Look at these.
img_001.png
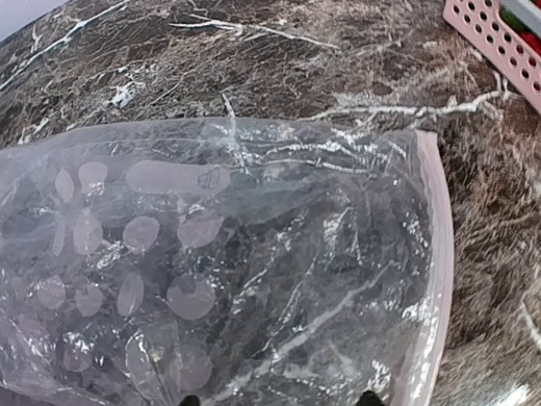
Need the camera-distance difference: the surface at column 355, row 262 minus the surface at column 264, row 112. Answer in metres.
-0.051
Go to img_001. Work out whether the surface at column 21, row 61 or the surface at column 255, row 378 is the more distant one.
surface at column 21, row 61
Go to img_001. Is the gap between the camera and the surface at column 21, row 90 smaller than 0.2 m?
nope
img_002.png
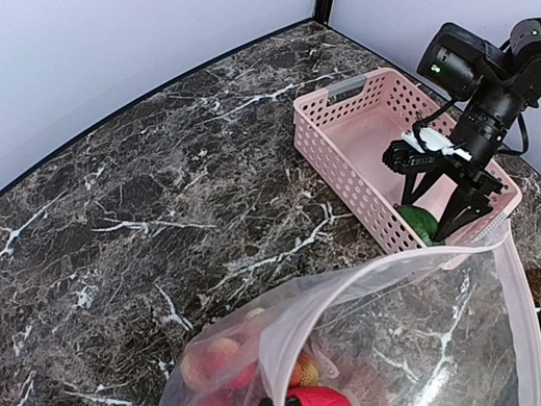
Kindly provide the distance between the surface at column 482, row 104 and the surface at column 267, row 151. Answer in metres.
0.307
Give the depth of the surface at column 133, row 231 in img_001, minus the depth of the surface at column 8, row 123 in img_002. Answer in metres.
-0.204
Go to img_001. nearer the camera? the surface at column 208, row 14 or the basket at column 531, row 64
basket at column 531, row 64
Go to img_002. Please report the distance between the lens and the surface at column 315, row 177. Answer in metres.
0.508
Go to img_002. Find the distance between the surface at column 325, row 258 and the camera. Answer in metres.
0.439
